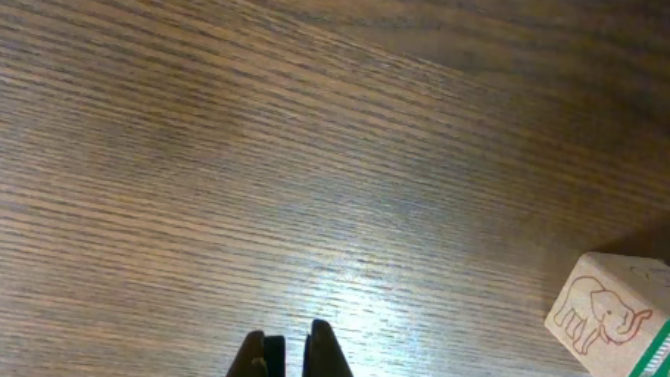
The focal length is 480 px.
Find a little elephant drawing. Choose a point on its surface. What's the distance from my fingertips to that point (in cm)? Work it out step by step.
Where the fingertips would meet: pixel (270, 357), depth ≈ 9.5 cm
Little elephant drawing: pixel (594, 317), depth ≈ 13.9 cm
Forward = object depth - fingertip depth = 13.9 - 9.5 = 4.4 cm
Right of the fingertips ≈ 9.5 cm
Down from the fingertips ≈ 0.4 cm
Straight-line distance = sqrt(forward^2 + right^2 + down^2) = sqrt(4.4^2 + 9.5^2 + 0.4^2) = 10.5 cm
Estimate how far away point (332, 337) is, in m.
0.086
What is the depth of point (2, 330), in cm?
12.9
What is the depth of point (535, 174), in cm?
13.3
